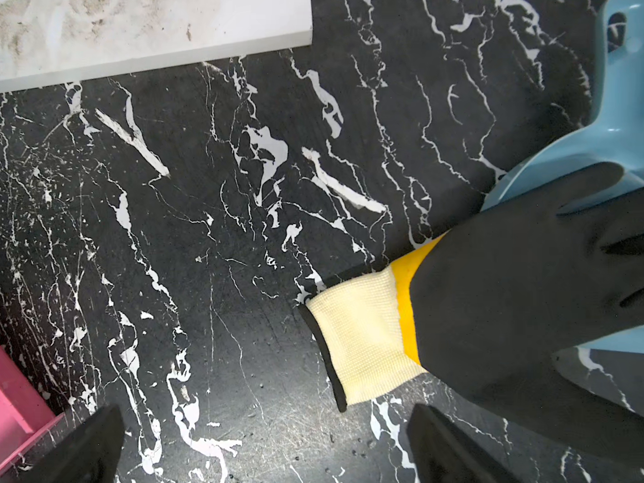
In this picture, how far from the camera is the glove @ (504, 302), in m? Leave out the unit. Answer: 0.206
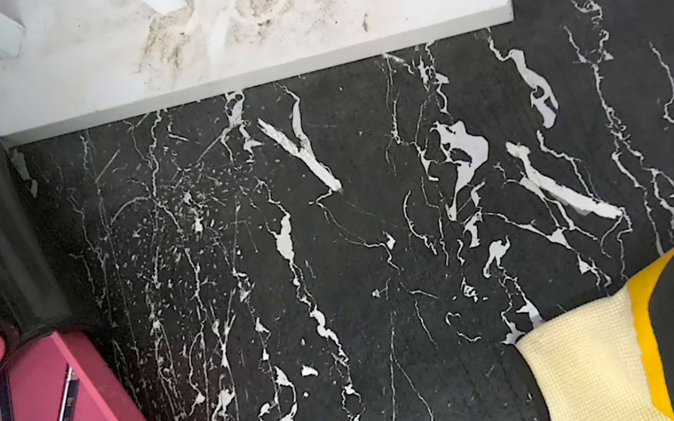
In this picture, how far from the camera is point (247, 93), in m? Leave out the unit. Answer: 0.380
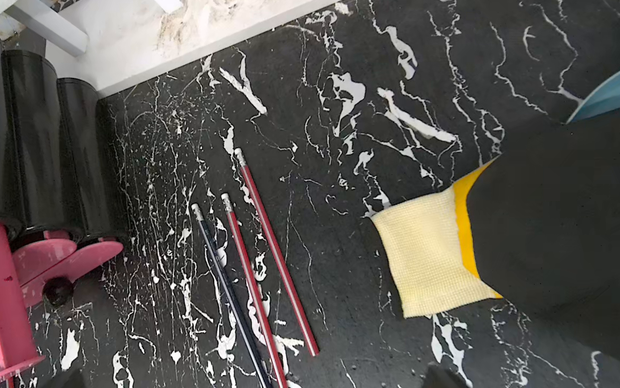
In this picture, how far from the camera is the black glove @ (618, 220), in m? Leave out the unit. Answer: 0.238
